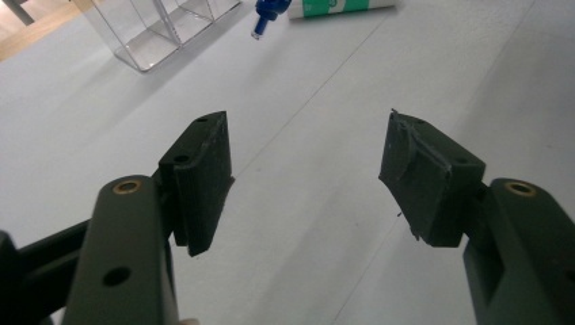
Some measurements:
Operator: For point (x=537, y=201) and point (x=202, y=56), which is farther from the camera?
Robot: point (x=202, y=56)
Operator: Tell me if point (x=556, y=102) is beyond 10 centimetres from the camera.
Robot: yes
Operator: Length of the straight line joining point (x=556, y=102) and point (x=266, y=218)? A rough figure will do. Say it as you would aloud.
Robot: twenty centimetres
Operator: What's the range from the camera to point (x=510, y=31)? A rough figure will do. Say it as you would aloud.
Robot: twenty-three centimetres
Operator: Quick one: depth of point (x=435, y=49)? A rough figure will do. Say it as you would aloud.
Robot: twenty-two centimetres
